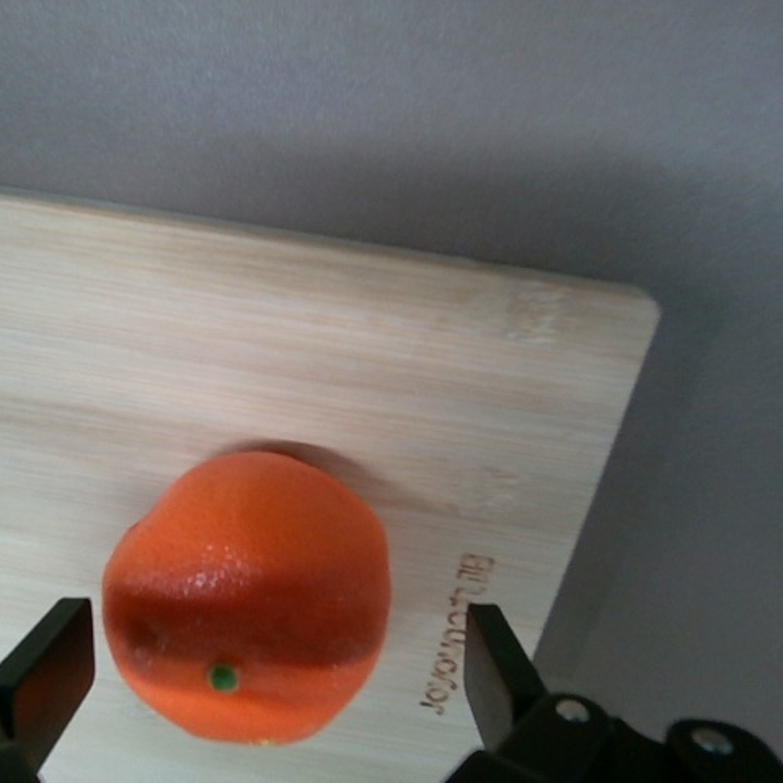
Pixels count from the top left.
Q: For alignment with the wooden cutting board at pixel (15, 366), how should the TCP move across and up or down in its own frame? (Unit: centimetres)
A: left 7.7, up 7.0
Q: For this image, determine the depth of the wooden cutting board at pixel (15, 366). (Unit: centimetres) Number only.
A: 18.0
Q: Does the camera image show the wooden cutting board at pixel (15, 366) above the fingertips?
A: yes
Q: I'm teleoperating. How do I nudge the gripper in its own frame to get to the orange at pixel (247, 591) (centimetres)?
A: left 0.6, up 2.1, back 2.1
